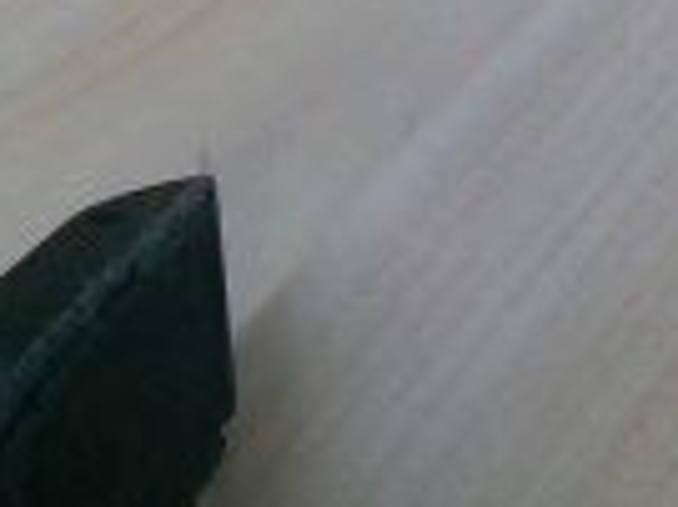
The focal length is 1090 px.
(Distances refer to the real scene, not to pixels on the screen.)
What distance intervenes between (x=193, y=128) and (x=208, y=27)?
0.013 metres

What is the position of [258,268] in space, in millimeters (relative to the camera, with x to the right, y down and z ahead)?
(-7, 1, 112)

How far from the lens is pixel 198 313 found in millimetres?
87

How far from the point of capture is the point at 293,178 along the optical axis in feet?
0.377

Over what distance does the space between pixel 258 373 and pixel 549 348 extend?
2.8 centimetres

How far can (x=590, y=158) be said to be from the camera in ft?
0.360

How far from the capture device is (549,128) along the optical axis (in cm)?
11.2

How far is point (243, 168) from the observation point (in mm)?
116

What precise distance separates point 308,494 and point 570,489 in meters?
0.023

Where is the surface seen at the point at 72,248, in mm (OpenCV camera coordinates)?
(-18, -1, 81)

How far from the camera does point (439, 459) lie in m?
0.101

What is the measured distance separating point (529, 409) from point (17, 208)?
0.056 meters

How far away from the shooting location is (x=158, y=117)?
0.121 m

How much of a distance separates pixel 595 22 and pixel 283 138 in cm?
3.6

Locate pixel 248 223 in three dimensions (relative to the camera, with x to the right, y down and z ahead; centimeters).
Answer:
(-0.8, -0.3, 11.4)

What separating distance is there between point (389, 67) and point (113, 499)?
58mm

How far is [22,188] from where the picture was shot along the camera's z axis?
0.120 meters

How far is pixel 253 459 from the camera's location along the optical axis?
0.105m
